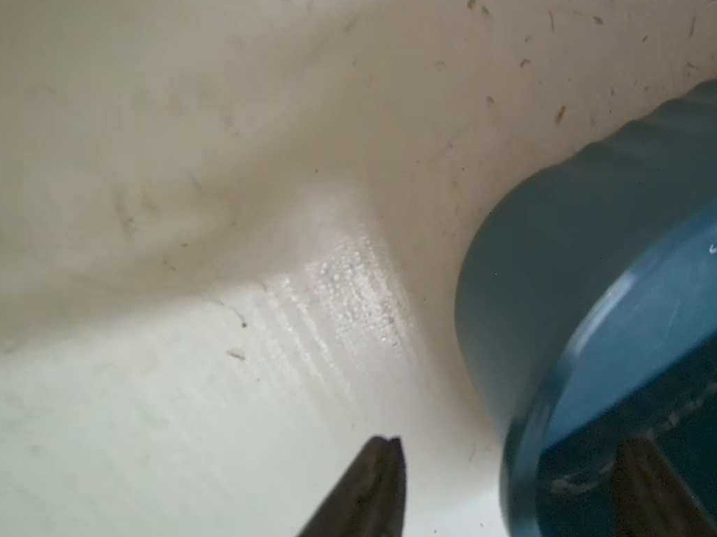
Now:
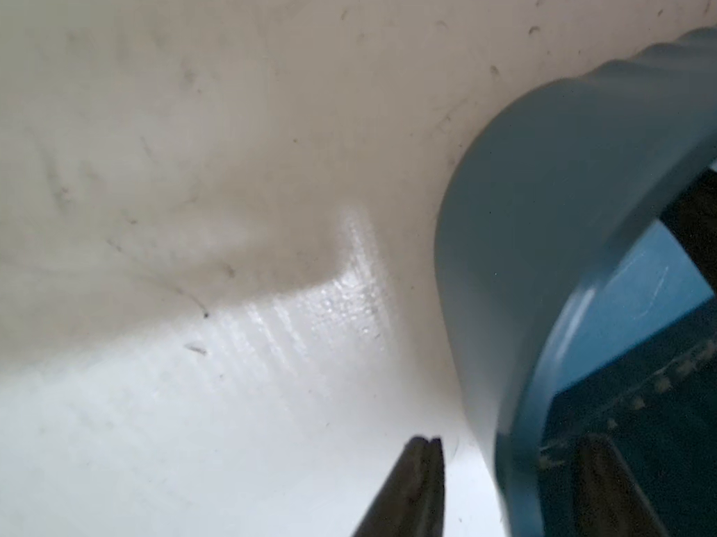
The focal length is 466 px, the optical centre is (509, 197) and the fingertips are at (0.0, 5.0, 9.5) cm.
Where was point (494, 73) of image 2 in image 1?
[490, 103]
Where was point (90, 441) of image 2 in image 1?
[150, 436]
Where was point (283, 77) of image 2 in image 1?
[305, 117]
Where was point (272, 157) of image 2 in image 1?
[297, 185]
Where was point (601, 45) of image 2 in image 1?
[589, 72]
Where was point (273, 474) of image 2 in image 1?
[304, 472]
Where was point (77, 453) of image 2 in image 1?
[139, 447]
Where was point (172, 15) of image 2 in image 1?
[215, 72]
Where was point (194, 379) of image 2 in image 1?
[235, 382]
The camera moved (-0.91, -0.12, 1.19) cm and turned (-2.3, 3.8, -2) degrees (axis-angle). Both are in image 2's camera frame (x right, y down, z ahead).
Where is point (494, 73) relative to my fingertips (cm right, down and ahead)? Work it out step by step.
In image 1: (490, 103)
Lens distortion: small
Without the rotation = (490, 103) rotated by (2.3, -3.8, 2) degrees = (462, 82)
Disparity in x = 462 − 494 = -32 px
Pixels from centre = 462 − 509 = -47 px
Depth = (focal length × move right − pixels from centre × move ahead) ÷ disparity = (466 × (-0.91) − (-47) × 1.19) ÷ (-32) = (-424.06 − (-55.93)) ÷ (-32) = -368.13 ÷ (-32) = 11.5 cm
Right of the camera ≈ -0.4 cm
Down from the camera ≈ -2.9 cm
From the fingertips = (right, down, depth) − fingertips = (-0.4, -2.9, 11.5) − (0.0, 5.0, 9.5) = (-0.4, -7.9, 2.0) cm
Between the fingers? no
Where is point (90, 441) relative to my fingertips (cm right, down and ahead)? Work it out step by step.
In image 1: (150, 436)
Lens distortion: small, but non-square pixels can throw off triangulation
Depth by eye ≈ 10.0 cm
Right of the camera ≈ -9.0 cm
Down from the camera ≈ 4.9 cm
From the fingertips = (right, down, depth) − fingertips = (-9.0, 4.9, 10.0) − (0.0, 5.0, 9.5) = (-9.0, -0.1, 0.5) cm
Between the fingers? no
